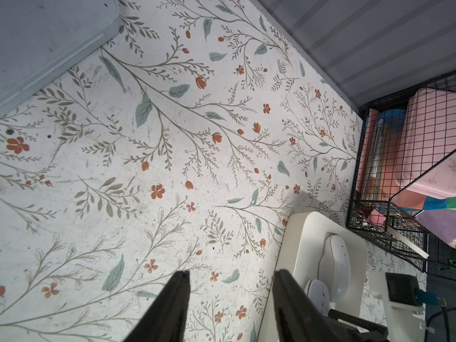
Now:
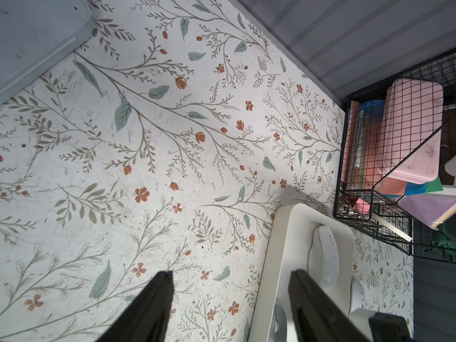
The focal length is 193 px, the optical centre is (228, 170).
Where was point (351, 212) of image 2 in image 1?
[364, 223]
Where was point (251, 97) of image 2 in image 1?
[269, 100]
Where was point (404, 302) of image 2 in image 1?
[415, 321]
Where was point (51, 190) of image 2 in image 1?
[72, 181]
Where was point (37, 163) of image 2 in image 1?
[60, 154]
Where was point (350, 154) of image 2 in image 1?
[366, 164]
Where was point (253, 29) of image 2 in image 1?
[274, 32]
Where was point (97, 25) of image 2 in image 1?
[124, 22]
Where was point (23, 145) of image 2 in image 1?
[49, 136]
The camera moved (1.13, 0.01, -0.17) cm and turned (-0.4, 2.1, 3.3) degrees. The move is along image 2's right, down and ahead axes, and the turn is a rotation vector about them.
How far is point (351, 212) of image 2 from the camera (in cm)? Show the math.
Match in image 1: (364, 223)
Lens distortion: small
With the camera's turn undone = (364, 223) rotated by (0.4, -2.1, -3.3) degrees = (356, 213)
Disparity in x = 356 - 351 = 5 px, too small to triangulate
Estimated depth: about 41.4 cm
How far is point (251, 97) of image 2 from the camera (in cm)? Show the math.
Match in image 1: (269, 100)
Lens distortion: small
With the camera's turn undone = (269, 100) rotated by (0.4, -2.1, -3.3) degrees = (258, 97)
Disparity in x = 258 - 251 = 7 px, too small to triangulate
Estimated depth: about 33.4 cm
